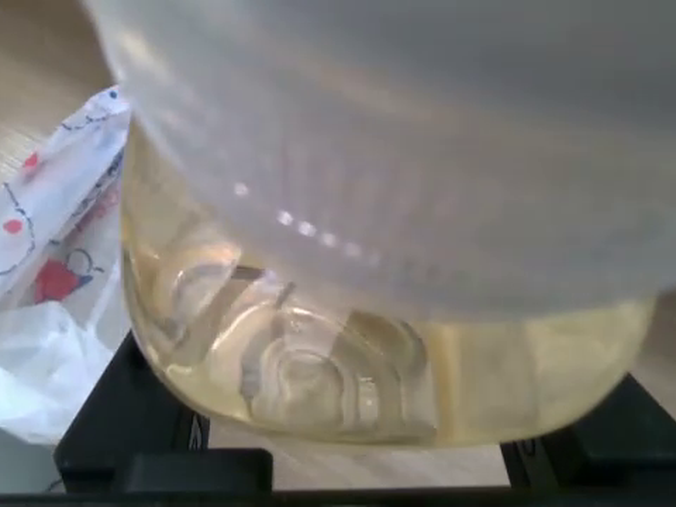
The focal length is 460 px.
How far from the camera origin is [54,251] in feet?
1.144

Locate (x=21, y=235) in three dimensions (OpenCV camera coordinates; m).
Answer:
(-0.235, -0.013, 0.321)

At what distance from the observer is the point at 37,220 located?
1.090ft

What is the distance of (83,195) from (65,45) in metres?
0.237

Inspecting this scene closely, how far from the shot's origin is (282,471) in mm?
312

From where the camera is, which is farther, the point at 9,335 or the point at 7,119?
the point at 7,119

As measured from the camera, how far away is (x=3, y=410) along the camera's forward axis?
25.2cm

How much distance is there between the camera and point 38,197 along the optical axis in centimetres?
33.9

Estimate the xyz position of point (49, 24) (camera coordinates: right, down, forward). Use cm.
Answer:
(-33.1, -26.4, 49.8)

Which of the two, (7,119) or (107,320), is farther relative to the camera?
(7,119)

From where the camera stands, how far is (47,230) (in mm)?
336

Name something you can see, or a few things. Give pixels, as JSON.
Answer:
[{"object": "bottle", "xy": [413, 241]}]

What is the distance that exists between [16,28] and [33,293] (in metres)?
0.357

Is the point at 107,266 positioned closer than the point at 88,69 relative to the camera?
Yes

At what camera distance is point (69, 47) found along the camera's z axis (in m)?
0.483

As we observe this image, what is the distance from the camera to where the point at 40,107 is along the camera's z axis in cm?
44.5

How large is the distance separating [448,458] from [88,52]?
1.725 ft

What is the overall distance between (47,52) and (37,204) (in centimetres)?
24.9
